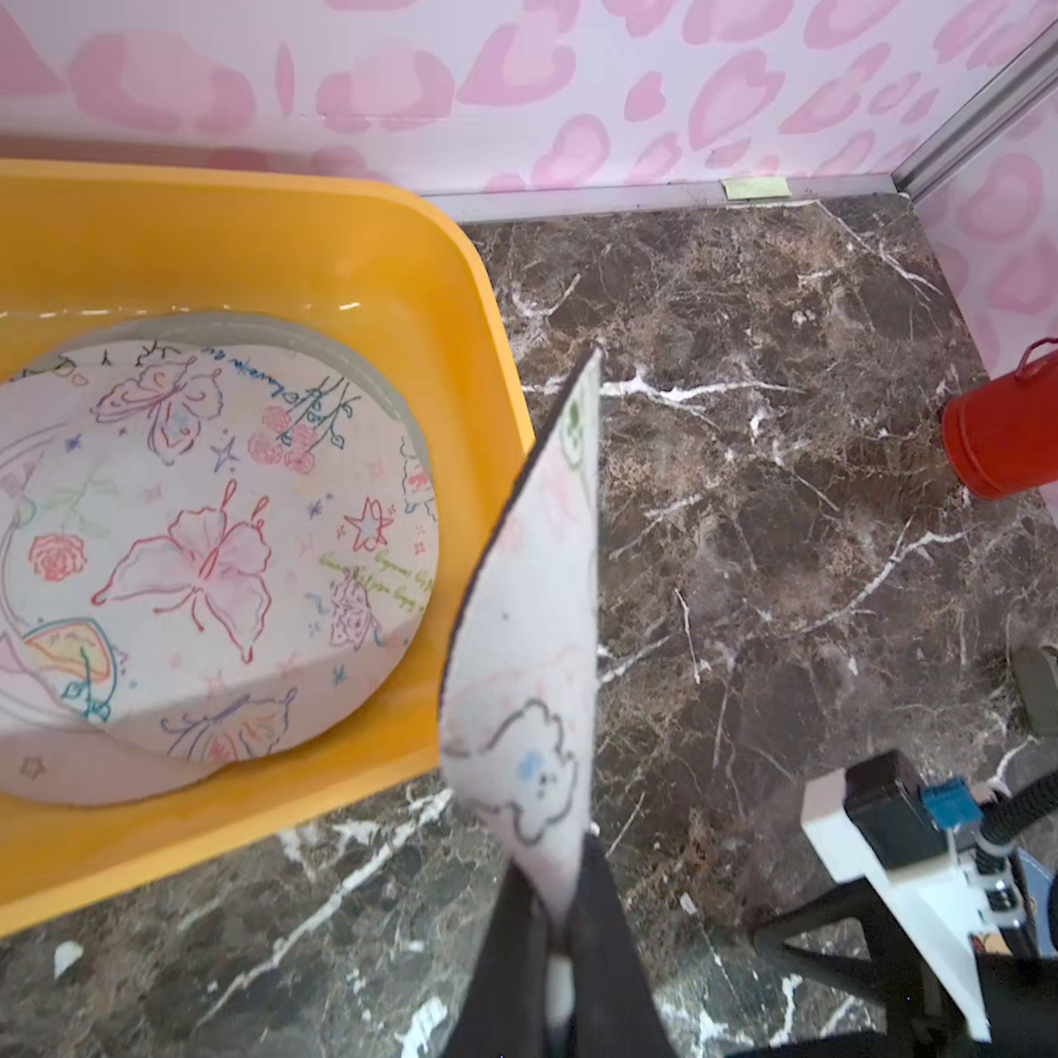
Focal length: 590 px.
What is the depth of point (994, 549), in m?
0.502
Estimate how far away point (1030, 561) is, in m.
0.517
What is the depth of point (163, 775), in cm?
24.7
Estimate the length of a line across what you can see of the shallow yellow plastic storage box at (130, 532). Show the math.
Real size ≈ 25.2 cm
Opposite edges: (130, 167), (130, 886)
Size in pixels = 886 - 167 = 719 px
